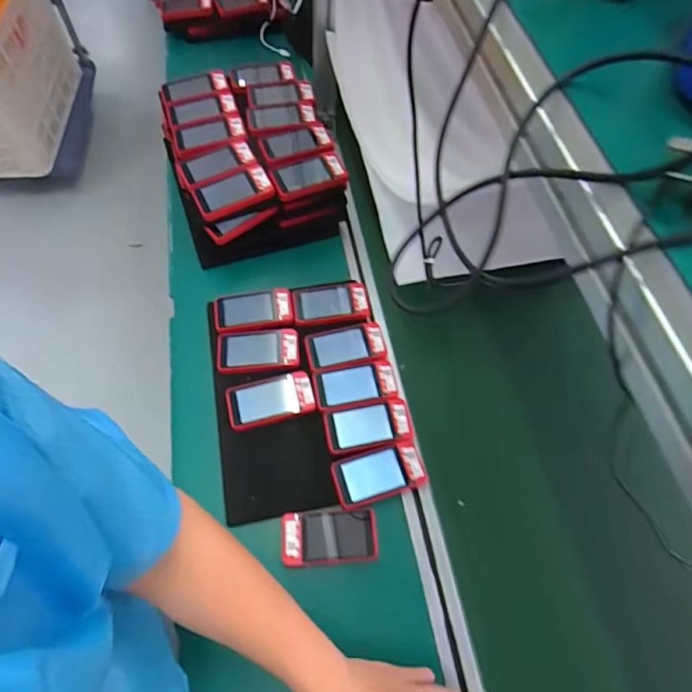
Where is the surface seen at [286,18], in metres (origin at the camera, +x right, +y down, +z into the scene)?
(-0.143, -0.790, 1.102)

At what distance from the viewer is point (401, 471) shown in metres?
0.615

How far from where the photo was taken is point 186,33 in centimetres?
108.1

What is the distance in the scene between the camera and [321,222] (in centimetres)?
81.0

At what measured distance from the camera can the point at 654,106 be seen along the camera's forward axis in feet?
0.951

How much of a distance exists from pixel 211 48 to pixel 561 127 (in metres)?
1.050

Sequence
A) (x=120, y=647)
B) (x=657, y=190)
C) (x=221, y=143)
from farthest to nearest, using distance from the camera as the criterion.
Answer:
(x=221, y=143) → (x=120, y=647) → (x=657, y=190)

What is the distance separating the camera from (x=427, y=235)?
596 mm

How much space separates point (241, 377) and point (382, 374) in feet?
0.688

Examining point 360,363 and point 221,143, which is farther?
point 221,143

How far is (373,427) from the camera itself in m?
0.644

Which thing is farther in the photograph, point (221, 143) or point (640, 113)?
point (221, 143)

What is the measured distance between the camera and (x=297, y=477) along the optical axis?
2.037 ft

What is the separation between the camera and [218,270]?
79.3 cm

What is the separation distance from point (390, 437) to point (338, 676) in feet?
0.972

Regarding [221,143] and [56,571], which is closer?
[56,571]

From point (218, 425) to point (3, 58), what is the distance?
1446mm

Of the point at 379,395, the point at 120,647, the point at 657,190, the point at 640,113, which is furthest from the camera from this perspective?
the point at 379,395

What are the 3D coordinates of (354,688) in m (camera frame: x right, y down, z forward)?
(0.008, 0.310, 0.414)

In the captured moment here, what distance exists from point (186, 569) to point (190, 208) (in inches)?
25.45

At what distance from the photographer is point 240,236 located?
2.515ft

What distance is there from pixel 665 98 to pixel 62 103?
2110 millimetres

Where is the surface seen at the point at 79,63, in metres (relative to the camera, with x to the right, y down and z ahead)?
(-1.074, -1.137, 1.839)
